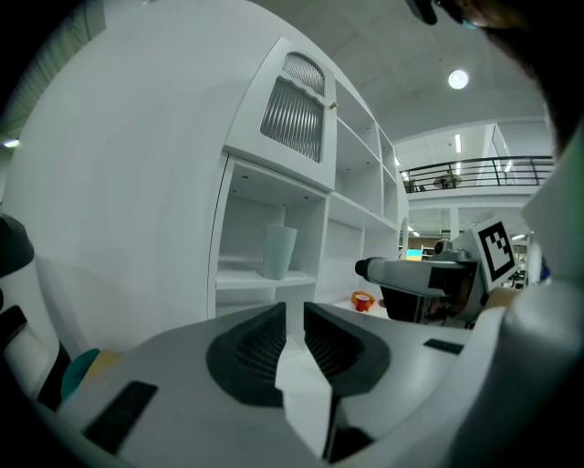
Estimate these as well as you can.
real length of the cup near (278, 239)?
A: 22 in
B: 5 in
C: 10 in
B
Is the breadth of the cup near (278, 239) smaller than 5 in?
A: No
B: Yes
B
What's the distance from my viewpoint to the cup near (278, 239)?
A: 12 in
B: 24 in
A
